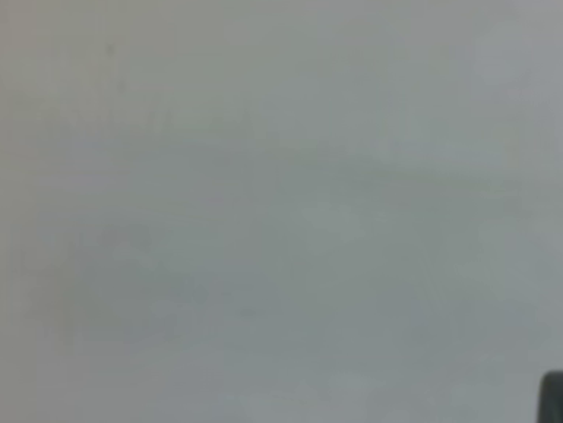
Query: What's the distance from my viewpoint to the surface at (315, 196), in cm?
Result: 50.0 centimetres
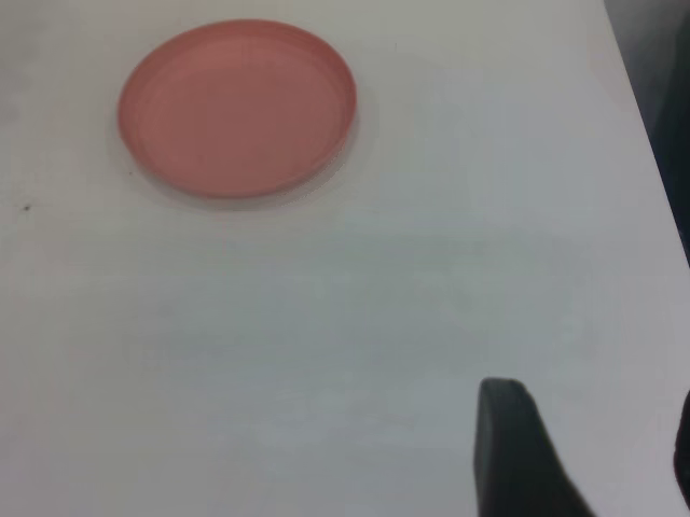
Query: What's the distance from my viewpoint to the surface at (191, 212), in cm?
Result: 53.0 centimetres
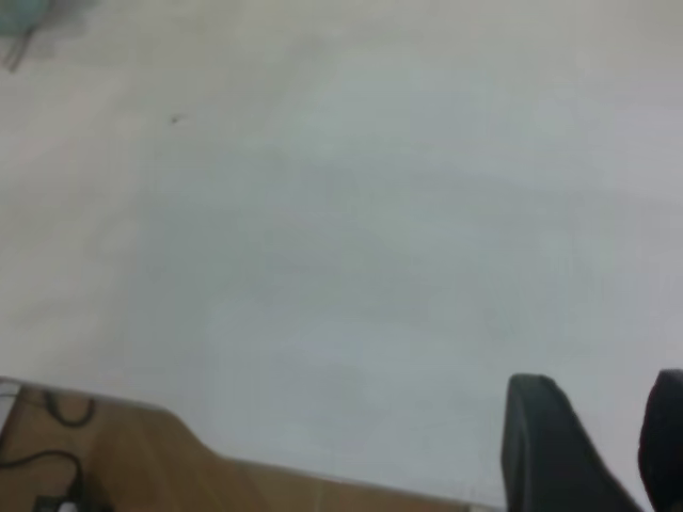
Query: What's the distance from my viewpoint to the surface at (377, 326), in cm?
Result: 46.4 centimetres
